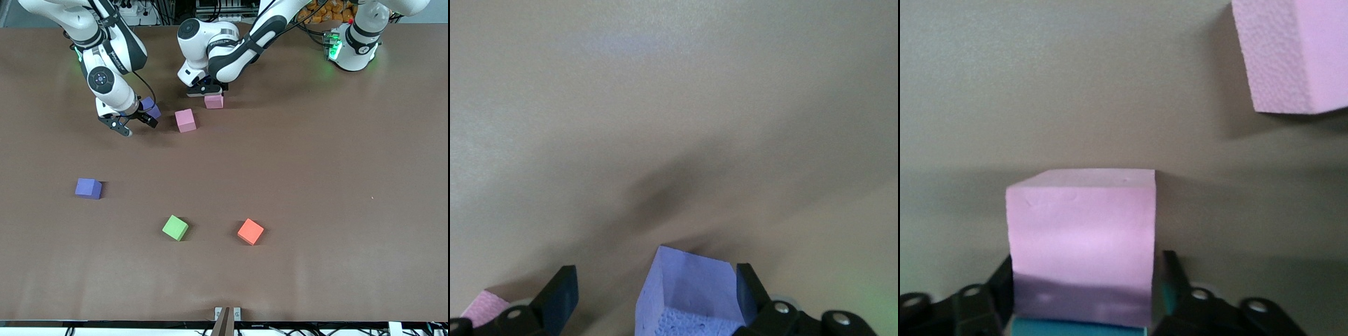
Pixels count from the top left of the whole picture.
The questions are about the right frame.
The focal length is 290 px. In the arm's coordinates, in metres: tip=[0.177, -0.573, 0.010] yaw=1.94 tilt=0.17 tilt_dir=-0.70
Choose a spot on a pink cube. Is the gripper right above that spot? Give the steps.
Pink cube: pixel (1083, 237)
Where the gripper would land: (1094, 269)
Error right in the image ≈ 0.005 m (measured in the arm's xy plane; from this camera angle, the point appears left of the landing spot)
Error up in the image ≈ 0.038 m
Image right, in the arm's axes = (cos(yaw), sin(yaw)) = (cos(1.94), sin(1.94)) = (-0.361, 0.933)
Image up, in the arm's axes = (-sin(yaw), cos(yaw)) = (-0.933, -0.361)
Move = error right × image right + error up × image up = 0.005 × (-0.361, 0.933) + 0.038 × (-0.933, -0.361) = (-0.037, -0.009) m
Goal = tip + move = (0.177, -0.573) + (-0.037, -0.009) = (0.140, -0.582) m
Length of the move = √((-0.037)² + (-0.009)²) = 0.038 m
Lined up (within 0.02 m)? 0.038 ≥ 0.02, so no
